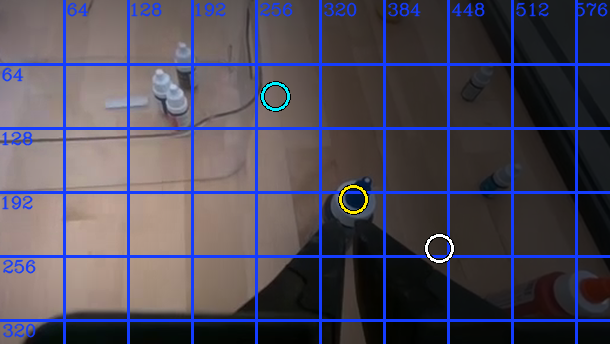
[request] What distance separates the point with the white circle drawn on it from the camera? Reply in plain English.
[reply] I'd estimate 32.5 cm.
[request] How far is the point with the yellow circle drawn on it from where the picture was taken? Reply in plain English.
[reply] Somewhere near 23.7 cm.
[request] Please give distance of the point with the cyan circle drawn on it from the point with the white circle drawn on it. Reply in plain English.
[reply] roughly 21.3 cm
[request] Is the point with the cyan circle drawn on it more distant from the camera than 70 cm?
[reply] no
